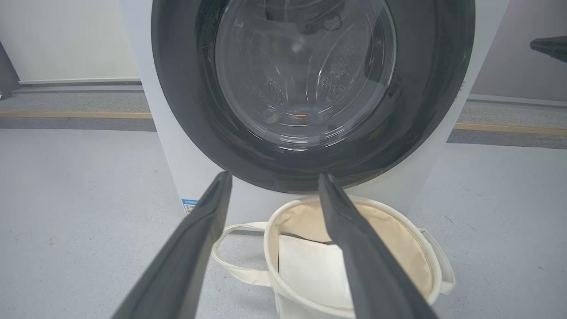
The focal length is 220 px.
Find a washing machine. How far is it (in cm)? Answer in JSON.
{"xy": [341, 118], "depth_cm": 43.7}
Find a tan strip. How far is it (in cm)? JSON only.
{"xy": [58, 115], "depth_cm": 127.8}
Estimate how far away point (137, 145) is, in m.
1.153
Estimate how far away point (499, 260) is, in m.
0.573
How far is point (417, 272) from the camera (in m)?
0.377
